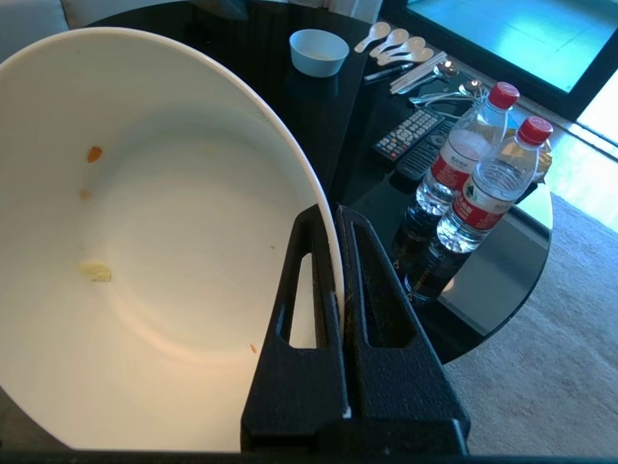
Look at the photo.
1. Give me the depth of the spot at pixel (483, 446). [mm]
876 millimeters
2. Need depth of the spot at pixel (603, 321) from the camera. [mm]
1135 millimeters
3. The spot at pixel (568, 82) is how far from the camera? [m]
1.737 meters
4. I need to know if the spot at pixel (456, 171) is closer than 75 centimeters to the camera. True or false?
true
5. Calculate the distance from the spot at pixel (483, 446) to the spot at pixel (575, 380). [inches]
12.7 inches
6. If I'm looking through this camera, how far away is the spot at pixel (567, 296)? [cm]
116.8 centimeters
